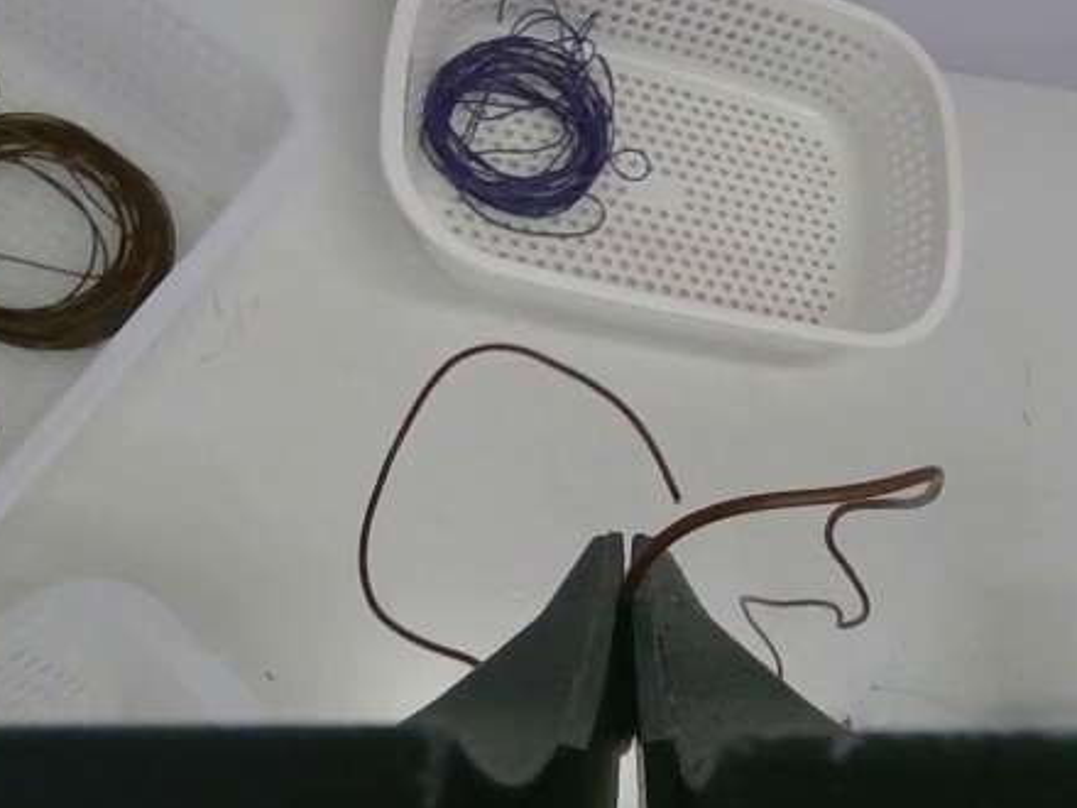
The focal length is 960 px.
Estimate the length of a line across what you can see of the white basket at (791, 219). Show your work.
Real size ≈ 35.8 cm
Opposite edges: (387, 71), (959, 197)
Apparent size = sqrt((959 - 387)^2 + (197 - 71)^2) = 586 px
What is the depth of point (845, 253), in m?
0.675
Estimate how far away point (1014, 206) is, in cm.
74.5
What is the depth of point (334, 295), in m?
0.558
